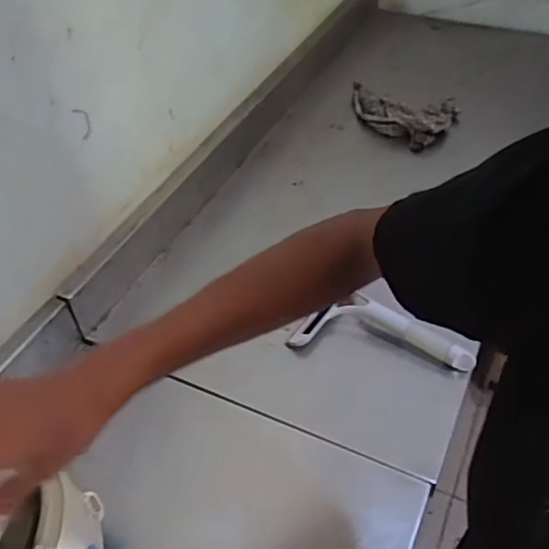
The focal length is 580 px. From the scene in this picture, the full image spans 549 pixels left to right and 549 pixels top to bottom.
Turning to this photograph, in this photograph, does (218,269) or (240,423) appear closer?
(240,423)

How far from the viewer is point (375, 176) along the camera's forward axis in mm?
1276

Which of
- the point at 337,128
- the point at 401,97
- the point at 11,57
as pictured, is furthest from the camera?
the point at 401,97

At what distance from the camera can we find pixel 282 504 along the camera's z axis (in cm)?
84.9

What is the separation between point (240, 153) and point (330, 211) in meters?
0.247

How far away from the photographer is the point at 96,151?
862 mm

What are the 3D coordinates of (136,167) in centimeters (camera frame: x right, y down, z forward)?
(-22.8, -17.6, 95.8)

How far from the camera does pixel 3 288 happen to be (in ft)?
2.577

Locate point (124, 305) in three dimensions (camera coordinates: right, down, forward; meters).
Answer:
(-0.254, 0.052, 0.981)

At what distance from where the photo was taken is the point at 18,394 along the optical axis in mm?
440

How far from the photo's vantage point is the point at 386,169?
50.07 inches

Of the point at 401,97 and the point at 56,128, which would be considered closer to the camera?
the point at 56,128

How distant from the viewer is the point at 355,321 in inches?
35.83

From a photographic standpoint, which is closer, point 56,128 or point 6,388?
point 6,388

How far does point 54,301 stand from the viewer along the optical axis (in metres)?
0.868

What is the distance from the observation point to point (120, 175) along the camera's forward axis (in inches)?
36.13

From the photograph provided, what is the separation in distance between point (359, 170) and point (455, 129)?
225 mm

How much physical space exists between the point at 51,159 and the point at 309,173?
57.6 centimetres

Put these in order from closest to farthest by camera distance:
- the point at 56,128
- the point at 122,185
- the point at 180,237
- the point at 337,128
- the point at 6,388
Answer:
the point at 6,388 → the point at 56,128 → the point at 122,185 → the point at 180,237 → the point at 337,128

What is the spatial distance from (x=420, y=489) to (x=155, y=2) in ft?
3.005

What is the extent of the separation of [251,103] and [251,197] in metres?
0.191

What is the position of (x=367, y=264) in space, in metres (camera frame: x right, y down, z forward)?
(0.082, -0.009, 0.513)

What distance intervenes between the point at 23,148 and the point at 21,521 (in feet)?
1.482
